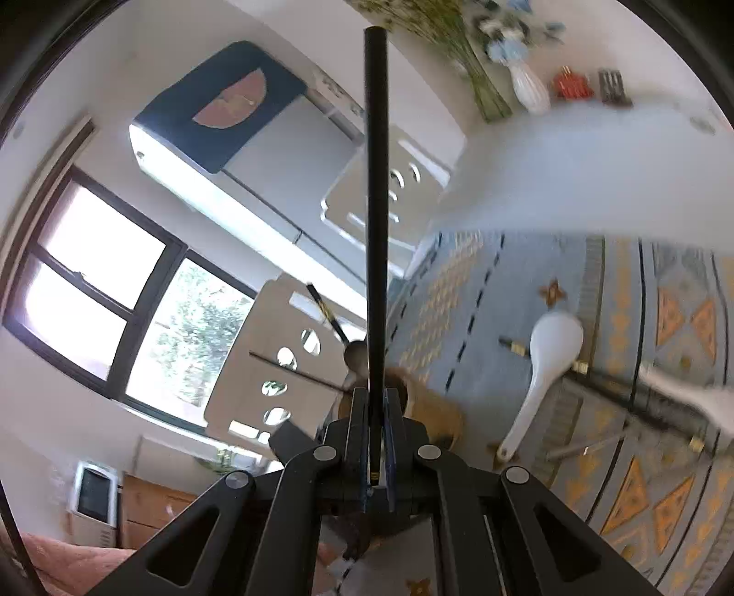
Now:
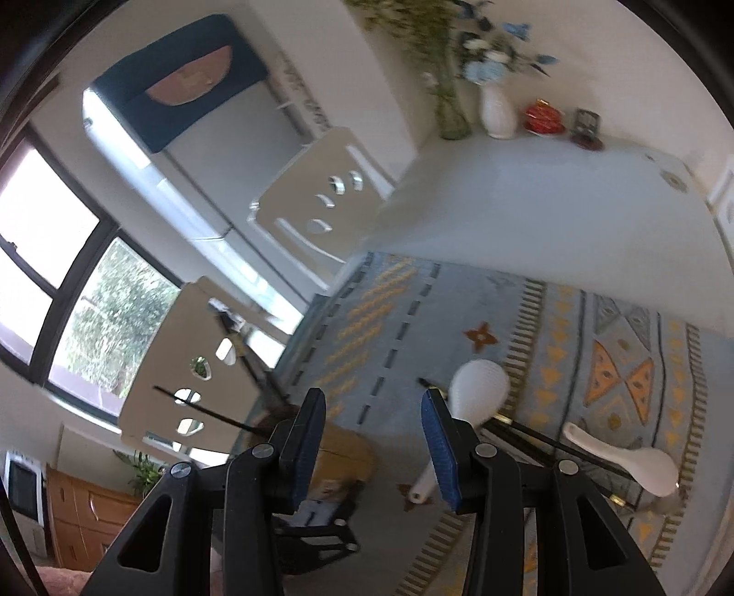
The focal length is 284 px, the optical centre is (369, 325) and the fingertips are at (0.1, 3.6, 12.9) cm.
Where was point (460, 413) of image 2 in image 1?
[541, 366]
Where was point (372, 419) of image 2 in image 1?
[458, 382]
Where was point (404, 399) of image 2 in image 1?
[487, 359]
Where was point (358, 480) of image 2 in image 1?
[449, 439]
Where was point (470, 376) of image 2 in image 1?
[546, 330]
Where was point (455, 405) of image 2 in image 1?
[535, 359]
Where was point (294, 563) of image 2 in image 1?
[381, 528]
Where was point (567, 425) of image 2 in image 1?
[642, 369]
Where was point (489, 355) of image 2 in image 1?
[561, 310]
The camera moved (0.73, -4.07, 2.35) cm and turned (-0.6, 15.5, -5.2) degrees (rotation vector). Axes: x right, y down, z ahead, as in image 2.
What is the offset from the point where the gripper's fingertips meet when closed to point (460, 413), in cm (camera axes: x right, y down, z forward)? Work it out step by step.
Match in image 1: (541, 366)
Lens distortion: noticeable, but triangulation still works here
With the camera's turn undone = (541, 366) rotated by (0.6, -15.5, 5.2) degrees = (445, 369)
Parallax in y = 369 - 413 = -44 px
Pixels from centre = 369 - 325 = 44 px
Depth = (focal length · move down - pixels from centre · move ahead) / parallax = (284 · (-4.07) - 44 · 2.35) / (-44) = (-1155.88 - 103.4) / (-44) = -1259.28 / (-44) = 28.6 cm
Right of the camera ≈ 9.8 cm
Down from the camera ≈ 9.5 cm
From the fingertips = (right, down, depth) - fingertips = (9.8, 9.5, 28.6) - (0.1, 3.6, 12.9) = (9.7, 5.9, 15.7) cm
Would closing now pinch that exact spot? no
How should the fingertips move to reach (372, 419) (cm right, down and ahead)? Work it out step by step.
Match in image 1: (458, 382)
Lens distortion: small
With the camera's turn undone = (458, 382) rotated by (0.6, -15.5, 5.2) degrees = (373, 381)
Parallax in y = 381 - 419 = -38 px
Pixels from centre = 381 - 325 = 56 px
Depth = (focal length · move down - pixels from centre · move ahead) / parallax = (284 · (-4.07) - 56 · 2.35) / (-38) = (-1155.88 - 131.6) / (-38) = -1287.48 / (-38) = 33.9 cm
Right of the camera ≈ 0.3 cm
Down from the camera ≈ 11.6 cm
From the fingertips = (right, down, depth) - fingertips = (0.3, 11.6, 33.9) - (0.1, 3.6, 12.9) = (0.2, 8.0, 21.0) cm
Would closing now pinch that exact spot? no
